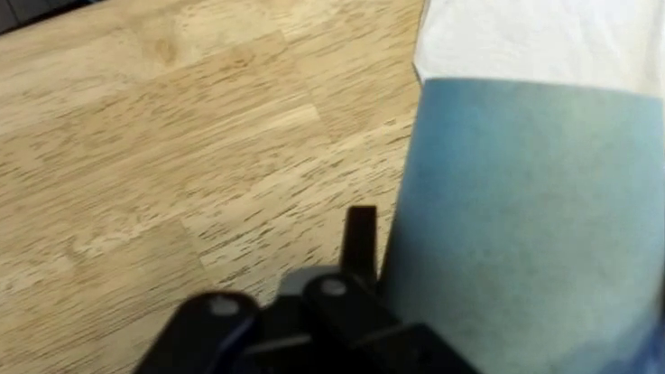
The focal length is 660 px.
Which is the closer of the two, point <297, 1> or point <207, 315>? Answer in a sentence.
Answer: Depth-wise, of point <297, 1> and point <207, 315>, the nearer is point <207, 315>.
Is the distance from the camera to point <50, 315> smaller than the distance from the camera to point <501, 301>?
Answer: No
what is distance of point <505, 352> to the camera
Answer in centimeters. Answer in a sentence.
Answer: Along the camera's viewing axis, point <505, 352> is 12.5 centimetres out.
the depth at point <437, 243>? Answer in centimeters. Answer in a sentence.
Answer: The camera is separated from point <437, 243> by 13.4 centimetres.
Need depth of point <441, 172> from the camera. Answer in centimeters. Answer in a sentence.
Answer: Along the camera's viewing axis, point <441, 172> is 13.6 centimetres out.
